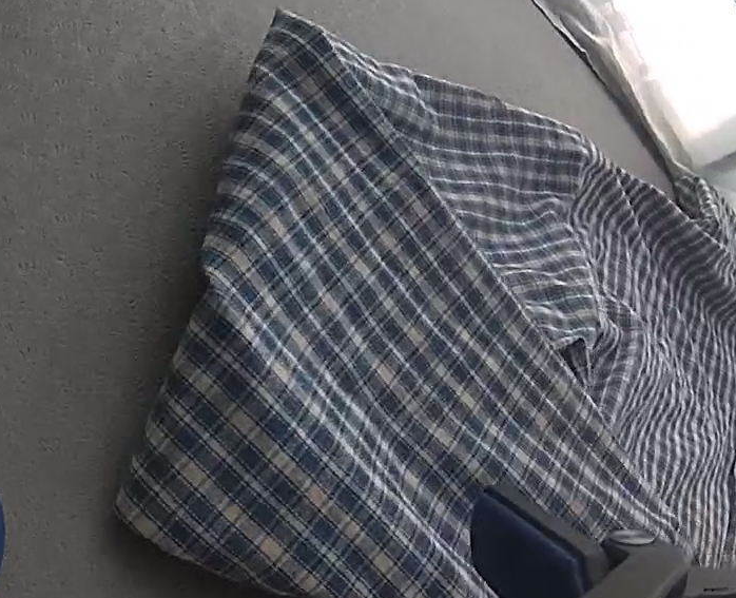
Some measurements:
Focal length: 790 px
From the camera's point of view, which is nearer: pixel x=194, y=15 or pixel x=8, y=328?

Pixel x=8, y=328.

From the camera's point of view, which is nearer: pixel x=59, y=551 or pixel x=348, y=519?

Pixel x=59, y=551.

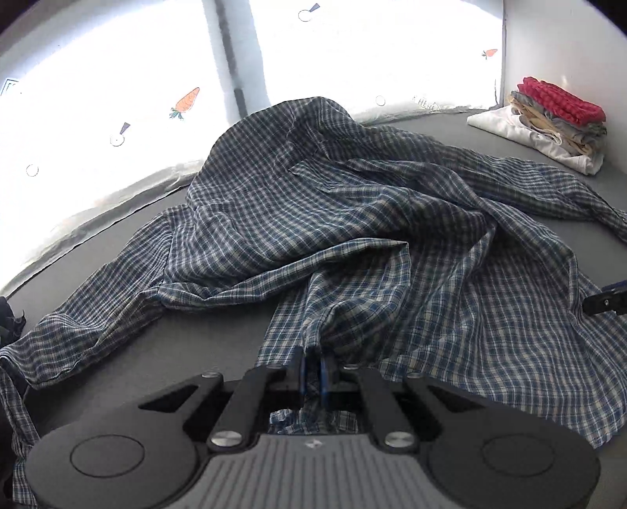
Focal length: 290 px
From the camera's point of view, which is nearer: pixel x=461, y=316 or pixel x=157, y=214?

Pixel x=461, y=316.

From the camera's point of view, which is nearer: pixel x=196, y=150 or pixel x=179, y=80?

Pixel x=179, y=80.

